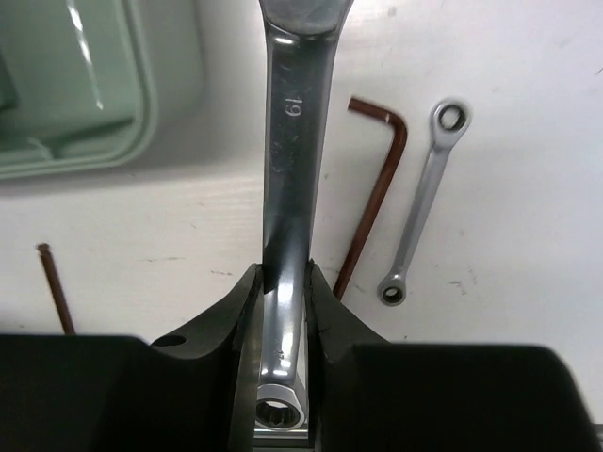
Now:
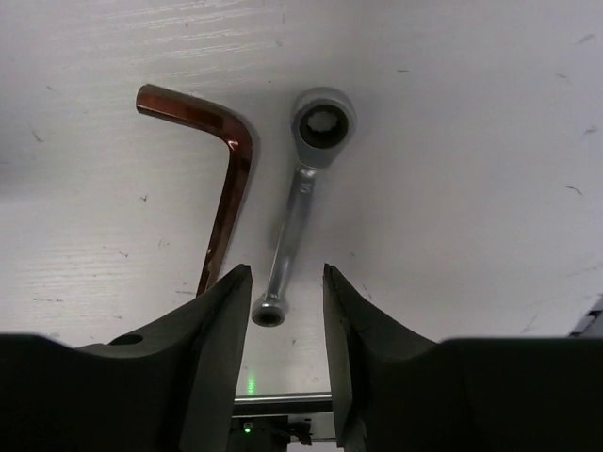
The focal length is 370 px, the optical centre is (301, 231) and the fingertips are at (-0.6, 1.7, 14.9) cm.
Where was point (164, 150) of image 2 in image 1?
[352, 137]
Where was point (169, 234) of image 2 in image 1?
[333, 208]
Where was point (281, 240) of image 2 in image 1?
[411, 213]
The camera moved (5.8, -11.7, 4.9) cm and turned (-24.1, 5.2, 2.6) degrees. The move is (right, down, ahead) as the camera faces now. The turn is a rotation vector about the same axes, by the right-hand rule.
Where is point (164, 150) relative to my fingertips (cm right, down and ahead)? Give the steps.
Match in image 1: (352, 137)
Lens distortion: small
With the camera's turn undone = (352, 137) rotated by (24.1, -5.2, -2.6) degrees = (316, -62)
Shift in y = -62 - 150 = -212 px
Pixels from centre = -62 - 231 = -293 px
Depth = (focal length · move down - pixels from centre · move ahead) / shift = (370 · (-11.7) - (-293) · 4.9) / (-212) = (-4329 - (-1435.7)) / (-212) = -2893.3 / (-212) = 13.6 cm
Right of the camera = (x - centre x) · depth / focal length = (164 - 301) · 13.6 / 370 = -5.0 cm
Down from the camera = (y - centre y) · depth / focal length = (150 - 231) · 13.6 / 370 = -3.0 cm
From the fingertips = (right, down, depth) - fingertips = (-5.0, -3.0, 13.6) - (-0.6, 1.7, 14.9) = (-4.4, -4.7, -1.3) cm
Is that point where the fingertips would close? no
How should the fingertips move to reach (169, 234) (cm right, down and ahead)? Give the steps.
Match in image 1: (333, 208)
Lens distortion: small
With the camera's turn undone = (333, 208) rotated by (24.1, -5.2, -2.6) degrees = (296, 37)
Shift in y = 37 - 234 = -197 px
Pixels from centre = 37 - 231 = -194 px
Depth = (focal length · move down - pixels from centre · move ahead) / shift = (370 · (-11.7) - (-194) · 4.9) / (-197) = (-4329 - (-950.6)) / (-197) = -3378.4 / (-197) = 17.1 cm
Right of the camera = (x - centre x) · depth / focal length = (169 - 301) · 17.1 / 370 = -6.1 cm
Down from the camera = (y - centre y) · depth / focal length = (234 - 231) · 17.1 / 370 = 0.1 cm
From the fingertips = (right, down, depth) - fingertips = (-6.1, 0.1, 17.1) - (-0.6, 1.7, 14.9) = (-5.5, -1.6, 2.2) cm
Is that point where the fingertips would close? no
